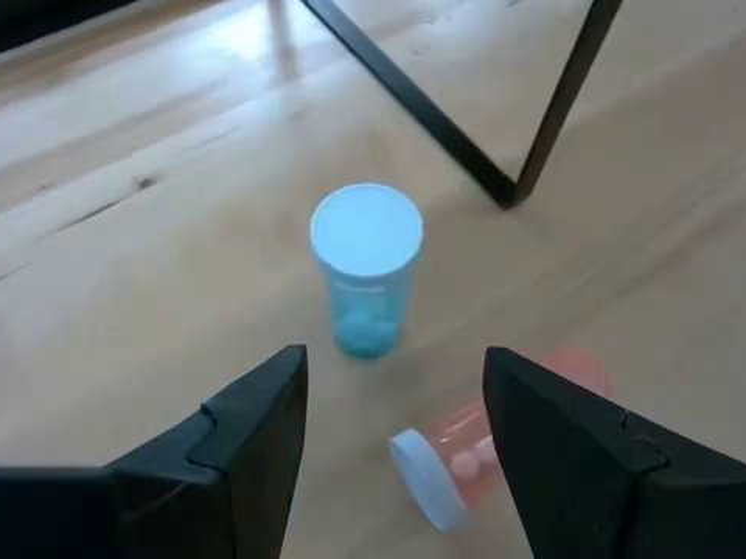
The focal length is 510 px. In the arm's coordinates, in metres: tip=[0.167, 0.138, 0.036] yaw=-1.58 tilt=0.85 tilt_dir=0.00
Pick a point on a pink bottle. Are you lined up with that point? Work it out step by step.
Pink bottle: at (482, 457)
Going straight down, the gripper lands at: (395, 427)
Gap right in the picture ≈ 0.026 m
Gap up in the picture ≈ -0.010 m
Picture right, in the arm's axes = (cos(yaw), sin(yaw)) = (cos(-1.58), sin(-1.58)) = (-0.009, -1.000)
Picture up, in the arm's axes = (-sin(yaw), cos(yaw)) = (1.000, -0.009)
Move = gap right × picture right + gap up × picture up = 0.026 × (-0.009, -1.000) + (-0.010) × (1.000, -0.009) = (-0.010, -0.026) m
Goal = tip + move = (0.167, 0.138) + (-0.010, -0.026) = (0.157, 0.112) m
Length of the move = √((-0.010)² + (-0.026)²) = 0.028 m
Lined up (within 0.02 m)? 0.028 ≥ 0.02, so no
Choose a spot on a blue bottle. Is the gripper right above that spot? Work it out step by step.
Blue bottle: at (367, 288)
Going straight down, the gripper lands at: (395, 427)
Gap right in the picture ≈ -0.008 m
Gap up in the picture ≈ 0.019 m
Picture right, in the arm's axes = (cos(yaw), sin(yaw)) = (cos(-1.58), sin(-1.58)) = (-0.009, -1.000)
Picture up, in the arm's axes = (-sin(yaw), cos(yaw)) = (1.000, -0.009)
Move = gap right × picture right + gap up × picture up = -0.008 × (-0.009, -1.000) + 0.019 × (1.000, -0.009) = (0.019, 0.008) m
Goal = tip + move = (0.167, 0.138) + (0.019, 0.008) = (0.186, 0.146) m
Length of the move = √(0.019² + 0.008²) = 0.021 m
Lined up (within 0.02 m)? 0.021 ≥ 0.02, so no
